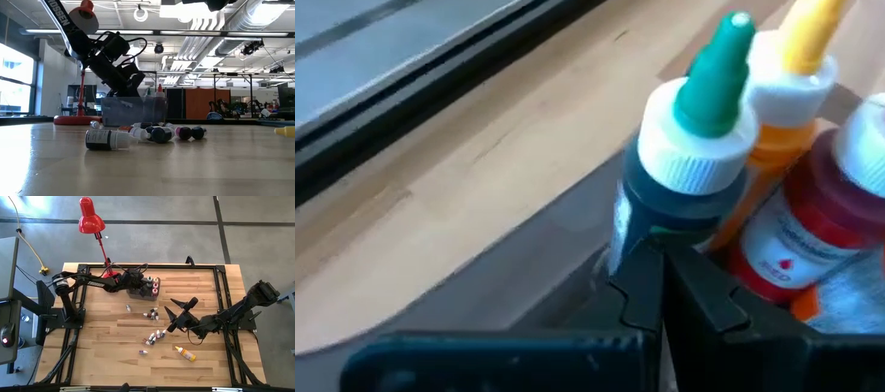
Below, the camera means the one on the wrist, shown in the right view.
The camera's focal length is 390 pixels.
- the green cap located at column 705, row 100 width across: 1.2cm
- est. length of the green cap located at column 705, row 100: 2.6cm
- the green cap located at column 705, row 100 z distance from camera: 8.3cm
